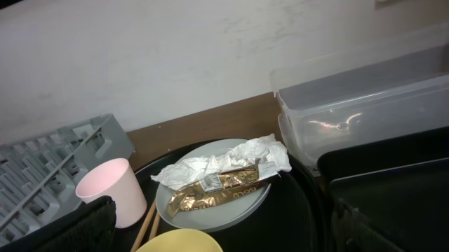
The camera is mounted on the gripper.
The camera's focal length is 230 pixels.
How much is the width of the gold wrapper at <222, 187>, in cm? 4.3 centimetres
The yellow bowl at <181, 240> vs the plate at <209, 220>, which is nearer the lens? the yellow bowl
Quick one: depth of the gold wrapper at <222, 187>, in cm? 30.7 centimetres
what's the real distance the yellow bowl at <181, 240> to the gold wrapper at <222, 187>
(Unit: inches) 3.5 inches
